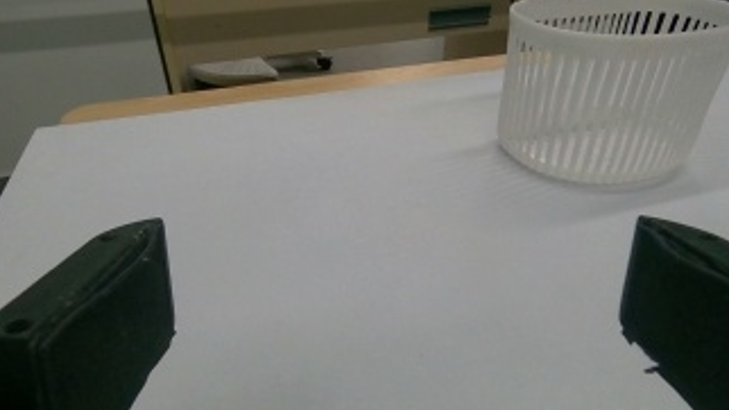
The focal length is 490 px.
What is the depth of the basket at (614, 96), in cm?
28.7
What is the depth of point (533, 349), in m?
0.20
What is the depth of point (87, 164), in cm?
34.3
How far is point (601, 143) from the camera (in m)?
0.28
